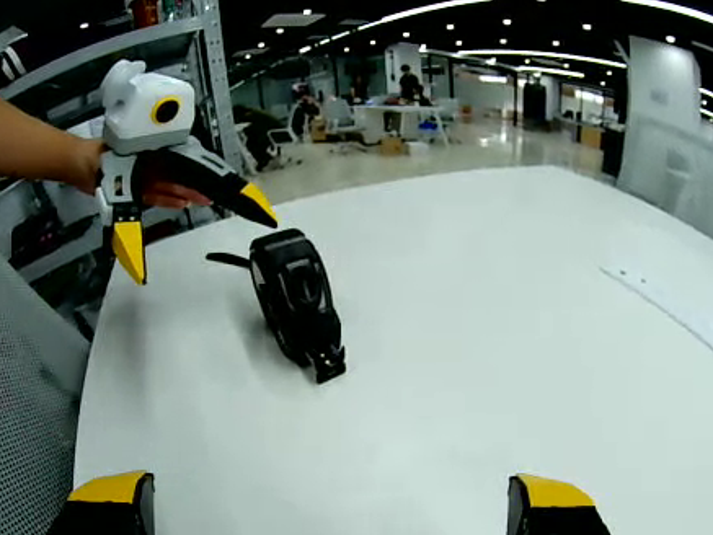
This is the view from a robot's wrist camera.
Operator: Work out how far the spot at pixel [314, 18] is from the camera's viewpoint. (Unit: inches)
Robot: 180.3in
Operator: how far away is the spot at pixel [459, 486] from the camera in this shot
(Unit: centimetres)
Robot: 15.5cm
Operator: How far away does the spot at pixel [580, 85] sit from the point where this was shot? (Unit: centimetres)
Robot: 440.6cm
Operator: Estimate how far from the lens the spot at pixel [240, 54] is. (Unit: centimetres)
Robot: 473.6cm
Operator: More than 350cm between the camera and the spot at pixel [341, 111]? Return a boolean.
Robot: true
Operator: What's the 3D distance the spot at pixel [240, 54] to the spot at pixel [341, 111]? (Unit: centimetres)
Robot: 205.1cm
